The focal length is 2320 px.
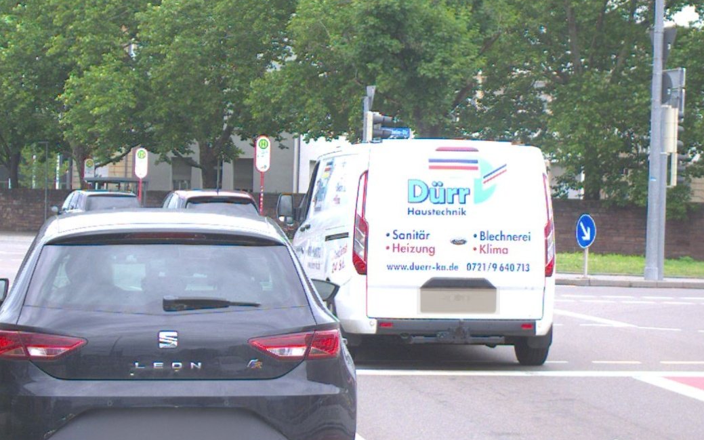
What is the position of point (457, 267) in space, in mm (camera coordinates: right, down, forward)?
(880, 390, 19384)

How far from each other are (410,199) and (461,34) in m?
53.3

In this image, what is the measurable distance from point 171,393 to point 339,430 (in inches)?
29.9

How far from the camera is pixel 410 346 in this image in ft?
66.4

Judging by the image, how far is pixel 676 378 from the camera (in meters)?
20.2

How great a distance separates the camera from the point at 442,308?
19.4 m

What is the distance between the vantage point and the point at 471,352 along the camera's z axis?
19.4m

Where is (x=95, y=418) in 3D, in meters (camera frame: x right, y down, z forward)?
(-1.05, 0.80, 9.41)

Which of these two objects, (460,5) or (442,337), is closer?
(442,337)

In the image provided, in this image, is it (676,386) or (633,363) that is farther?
(633,363)

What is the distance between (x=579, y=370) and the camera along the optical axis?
2067 cm

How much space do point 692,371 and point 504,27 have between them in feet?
180

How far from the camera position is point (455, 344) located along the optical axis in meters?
19.5

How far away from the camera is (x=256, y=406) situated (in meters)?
9.41

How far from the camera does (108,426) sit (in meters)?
9.35

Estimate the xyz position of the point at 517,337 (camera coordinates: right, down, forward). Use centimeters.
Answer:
(138, 97, 1945)

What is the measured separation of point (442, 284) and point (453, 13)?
53756mm

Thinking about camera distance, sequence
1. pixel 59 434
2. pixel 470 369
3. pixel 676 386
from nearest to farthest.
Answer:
pixel 59 434, pixel 676 386, pixel 470 369

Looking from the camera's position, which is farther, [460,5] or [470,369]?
[460,5]

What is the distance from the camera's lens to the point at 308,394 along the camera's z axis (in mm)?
9535

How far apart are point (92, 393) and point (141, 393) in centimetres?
20

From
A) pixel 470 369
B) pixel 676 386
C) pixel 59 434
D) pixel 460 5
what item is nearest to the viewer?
pixel 59 434

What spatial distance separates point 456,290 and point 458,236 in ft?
1.48
